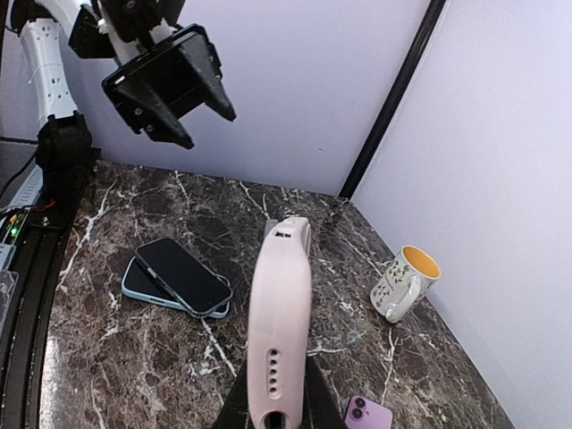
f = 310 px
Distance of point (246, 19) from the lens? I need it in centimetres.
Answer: Roughly 57.5 centimetres from the viewpoint.
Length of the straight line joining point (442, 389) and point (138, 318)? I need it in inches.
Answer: That's roughly 19.3 inches.
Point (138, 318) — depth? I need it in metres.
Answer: 0.350 metres.
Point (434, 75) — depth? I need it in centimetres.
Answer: Estimated at 68.8 centimetres.
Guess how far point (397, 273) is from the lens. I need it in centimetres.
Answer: Maybe 49.1 centimetres.
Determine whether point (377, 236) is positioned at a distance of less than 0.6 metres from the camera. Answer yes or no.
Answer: no
